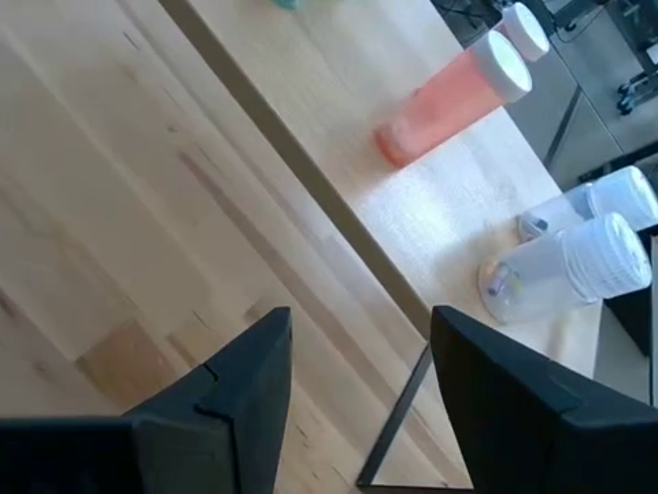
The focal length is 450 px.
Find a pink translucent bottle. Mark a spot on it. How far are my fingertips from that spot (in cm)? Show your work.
Where the fingertips would meet: at (370, 323), depth ≈ 10.9 cm
Pink translucent bottle: at (484, 80), depth ≈ 16.4 cm
Forward = object depth − fingertip depth = 16.4 − 10.9 = 5.5 cm
Right of the fingertips ≈ 4.8 cm
Down from the fingertips ≈ -8.1 cm
Distance = √(forward² + right² + down²) = √(5.5² + 4.8² + (-8.1)²) = 10.9 cm
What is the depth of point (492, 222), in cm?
24.0
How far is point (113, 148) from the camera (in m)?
0.279
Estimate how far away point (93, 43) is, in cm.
29.7
